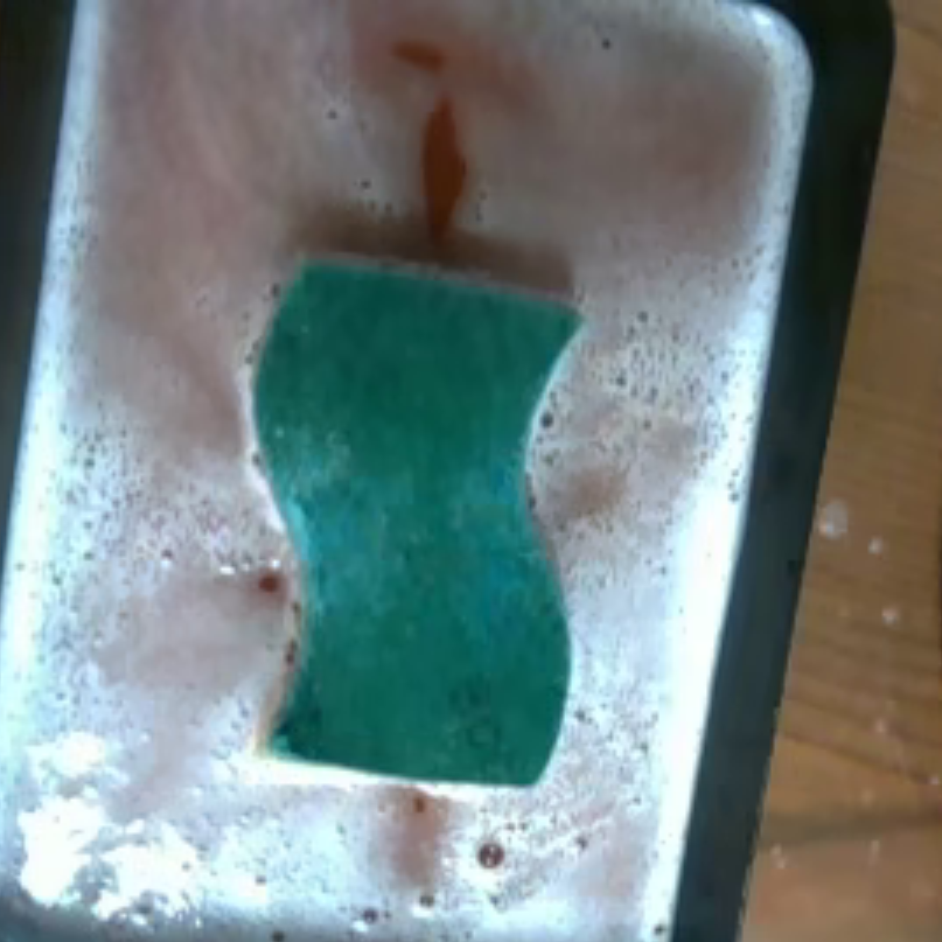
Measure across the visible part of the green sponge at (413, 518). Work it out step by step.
Physical size ≈ 11.4 cm
Edges: (408, 777), (418, 273)
Apparent size = √((418 − 408)² + (777 − 273)²) = 504 px
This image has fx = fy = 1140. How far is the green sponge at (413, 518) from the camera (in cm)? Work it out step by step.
Distance from the camera = focal length × physical size ÷ apparent size = 1140 × 11.4 ÷ 504 = 25.8 cm
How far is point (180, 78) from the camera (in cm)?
25.1
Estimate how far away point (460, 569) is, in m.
0.26
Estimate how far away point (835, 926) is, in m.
0.32
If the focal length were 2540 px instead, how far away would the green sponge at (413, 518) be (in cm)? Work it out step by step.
Distance from the camera = focal length × physical size ÷ apparent size = 2540 × 11.4 ÷ 504 = 57.5 cm
